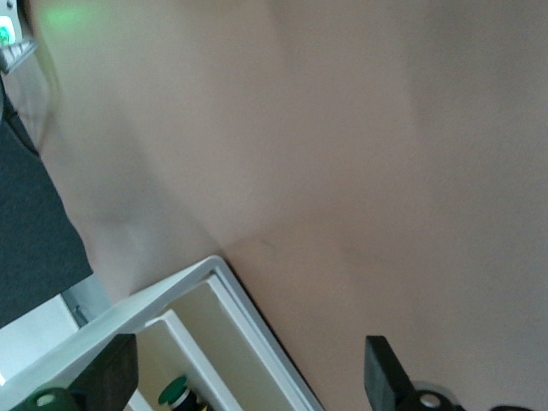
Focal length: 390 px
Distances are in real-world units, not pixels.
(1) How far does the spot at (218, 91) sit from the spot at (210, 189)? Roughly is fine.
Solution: Approximately 11 centimeters.
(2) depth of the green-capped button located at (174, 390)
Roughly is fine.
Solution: It's 43 centimeters away.
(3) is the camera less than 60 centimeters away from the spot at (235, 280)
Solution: Yep
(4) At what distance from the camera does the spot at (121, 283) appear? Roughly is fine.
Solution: I'd estimate 70 centimeters.
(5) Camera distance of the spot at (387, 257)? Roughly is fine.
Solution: Estimated at 30 centimeters.
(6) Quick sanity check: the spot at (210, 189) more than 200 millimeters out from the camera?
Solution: Yep
